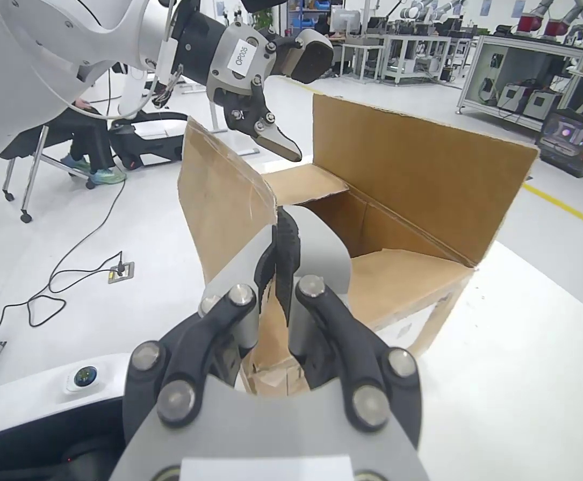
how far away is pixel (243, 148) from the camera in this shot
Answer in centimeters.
229.7

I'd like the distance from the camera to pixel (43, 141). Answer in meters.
1.455

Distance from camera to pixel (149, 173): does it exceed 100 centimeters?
Yes.

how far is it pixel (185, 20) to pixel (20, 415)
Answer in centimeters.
81.5

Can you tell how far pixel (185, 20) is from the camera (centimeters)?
19.8

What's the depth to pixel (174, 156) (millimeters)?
2122

